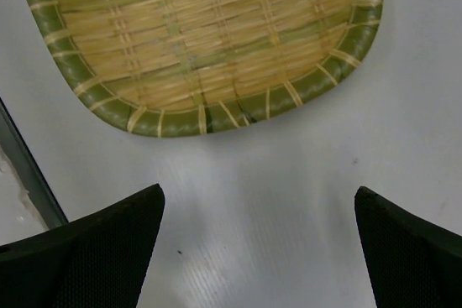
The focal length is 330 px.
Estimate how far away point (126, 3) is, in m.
0.172
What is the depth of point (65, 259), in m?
0.080
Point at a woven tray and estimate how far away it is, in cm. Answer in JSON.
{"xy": [205, 28], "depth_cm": 18.0}
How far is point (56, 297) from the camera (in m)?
0.077
